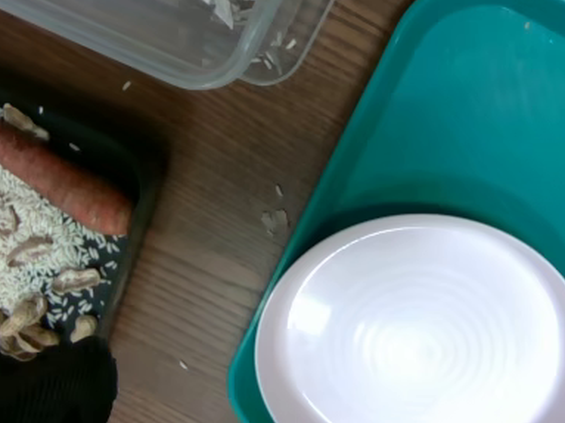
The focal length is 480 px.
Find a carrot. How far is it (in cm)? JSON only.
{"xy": [80, 192], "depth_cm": 25.1}
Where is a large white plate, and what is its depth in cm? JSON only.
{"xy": [424, 330], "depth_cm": 28.5}
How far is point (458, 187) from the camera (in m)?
0.261
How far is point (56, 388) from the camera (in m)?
0.077
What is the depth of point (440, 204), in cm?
26.4
